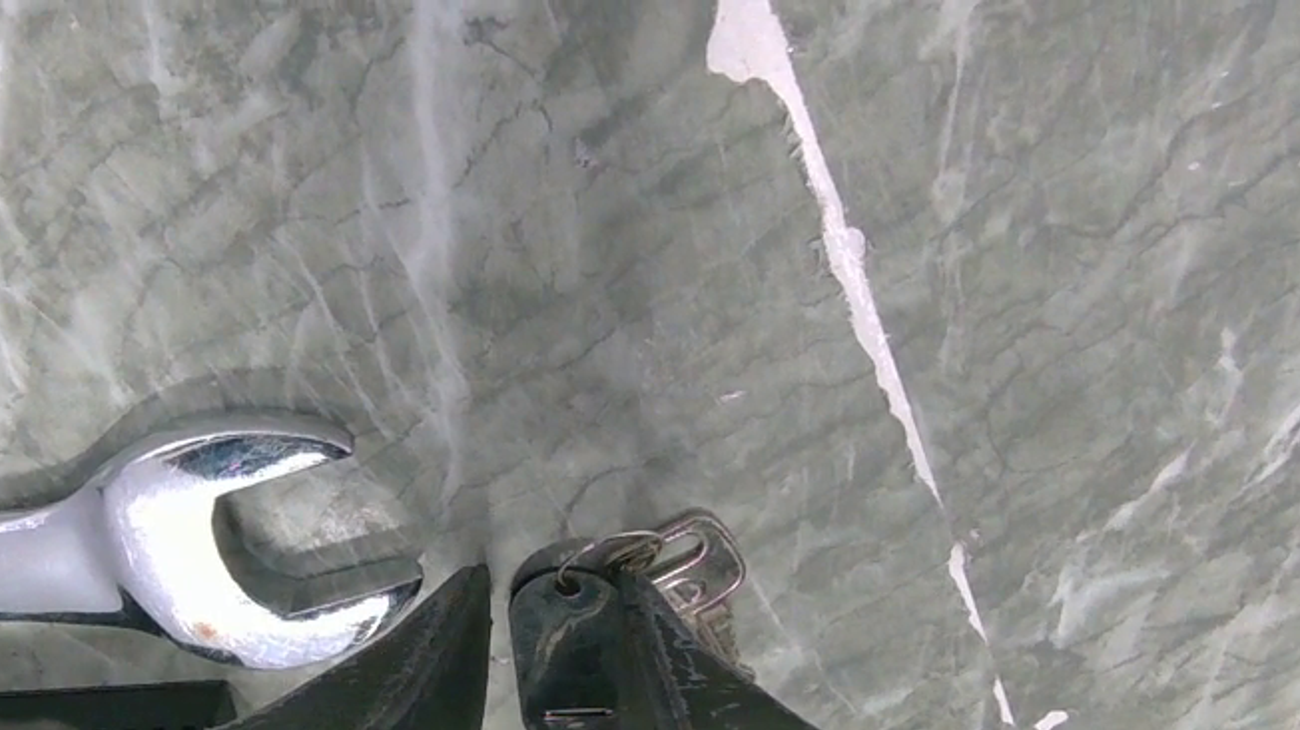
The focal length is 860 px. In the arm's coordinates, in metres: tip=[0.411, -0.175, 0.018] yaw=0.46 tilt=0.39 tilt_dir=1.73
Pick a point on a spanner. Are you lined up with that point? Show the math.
Spanner: pixel (100, 559)
Going straight down, the gripper lands at: (552, 583)
Offset right in the picture ~ -0.071 m
Offset up in the picture ~ 0.012 m
Picture right, in the arm's axes = (cos(yaw), sin(yaw)) = (cos(0.46), sin(0.46)) = (0.896, 0.444)
Picture up, in the arm's axes = (-sin(yaw), cos(yaw)) = (-0.444, 0.896)
Move = offset right * picture right + offset up * picture up = -0.071 * (0.896, 0.444) + 0.012 * (-0.444, 0.896) = (-0.069, -0.021) m
Target = tip + move = (0.411, -0.175) + (-0.069, -0.021) = (0.342, -0.196) m
Length of the move = sqrt((-0.069)**2 + (-0.021)**2) = 0.072 m
Lined up (within 0.02 m)? 0.072 >= 0.02, so no
